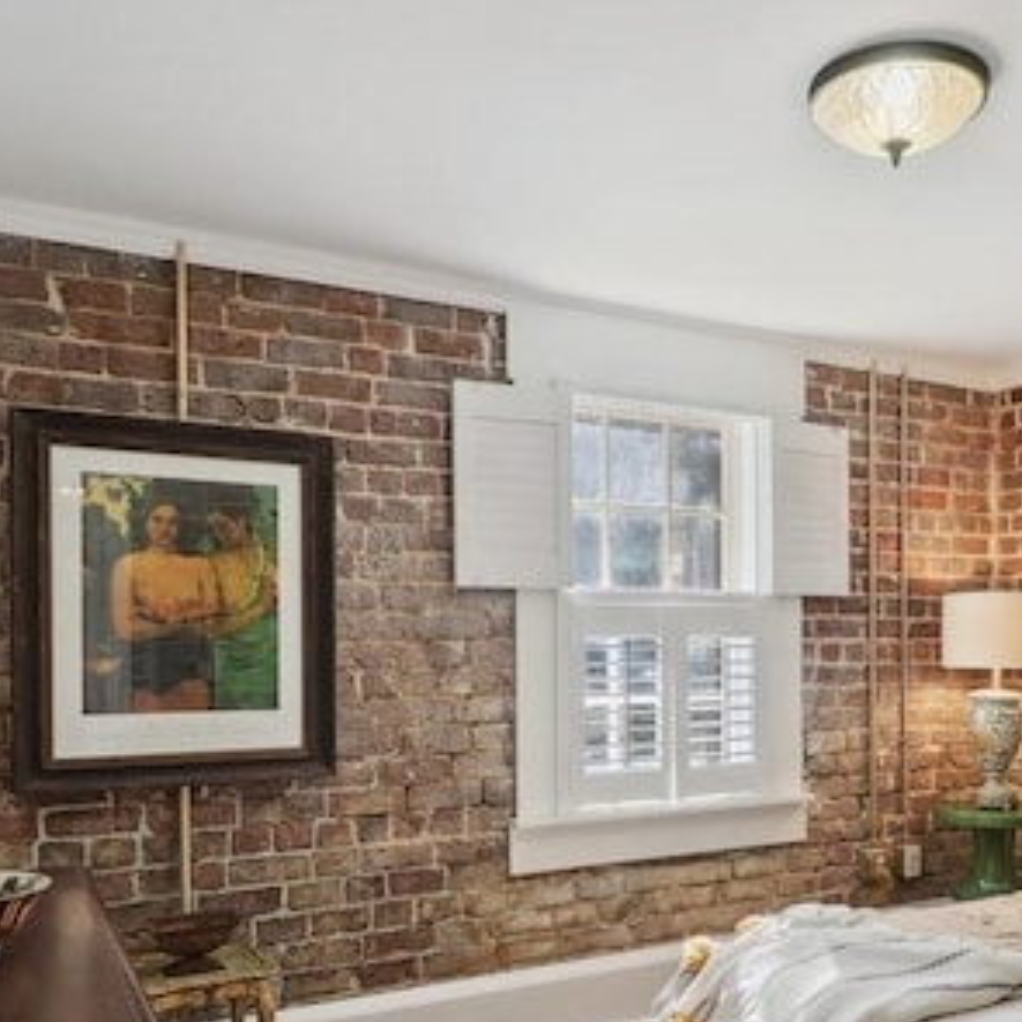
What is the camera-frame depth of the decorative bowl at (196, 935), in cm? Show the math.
Opposite edges: (150, 937), (241, 923)
Real size across the line of sight: about 24.6 cm
Size in pixels = sqrt((241 - 150)^2 + (937 - 923)^2) = 92 px
Focal length: about 1190 px
Distance from the camera = focal length * real size / size in pixels = 1190 * 24.6 / 92 = 318.2 cm
